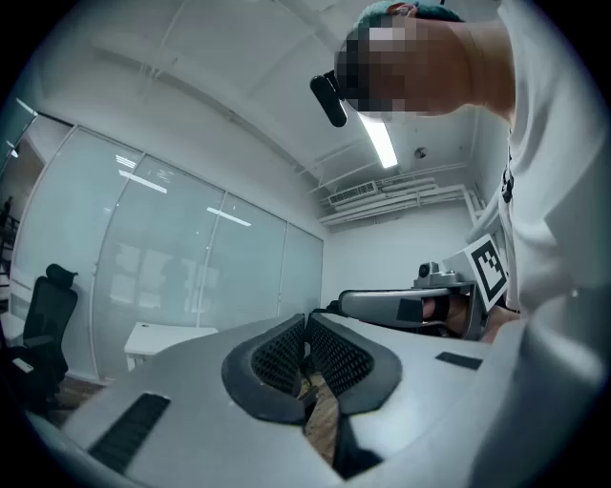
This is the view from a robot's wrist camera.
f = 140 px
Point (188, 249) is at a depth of 115 centimeters.
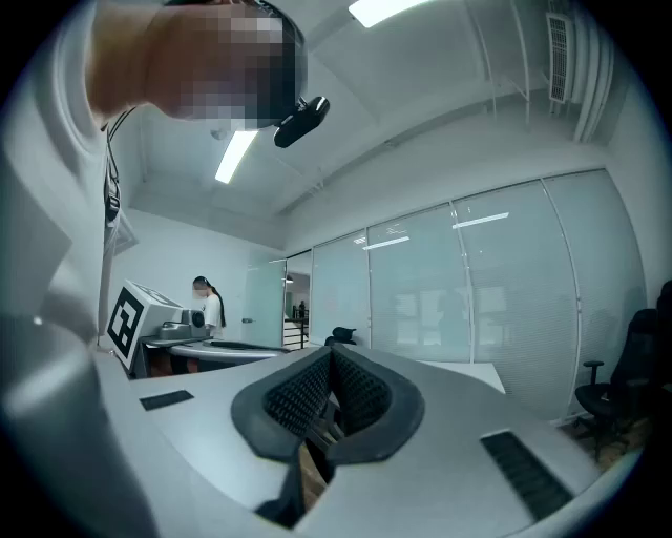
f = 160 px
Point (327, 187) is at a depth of 256 centimeters.
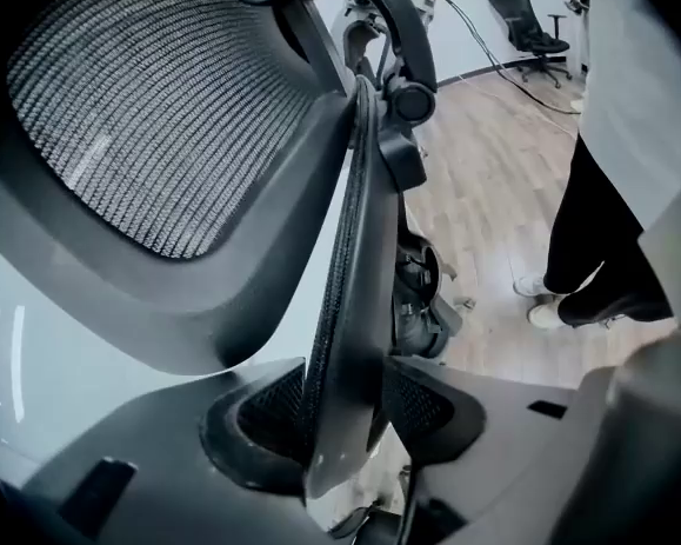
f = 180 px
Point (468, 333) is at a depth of 73 centimeters.
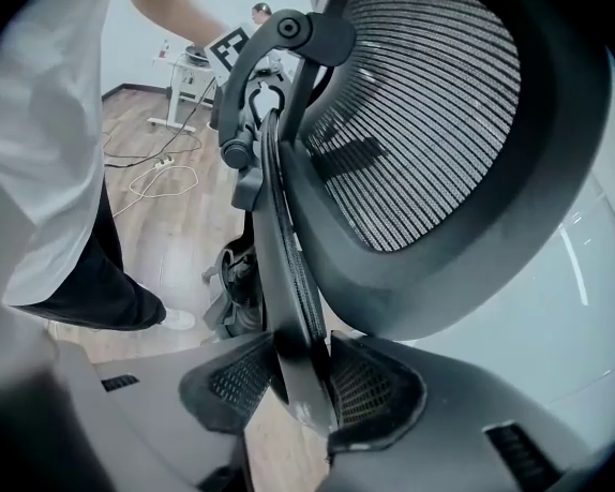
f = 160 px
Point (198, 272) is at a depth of 85 centimeters.
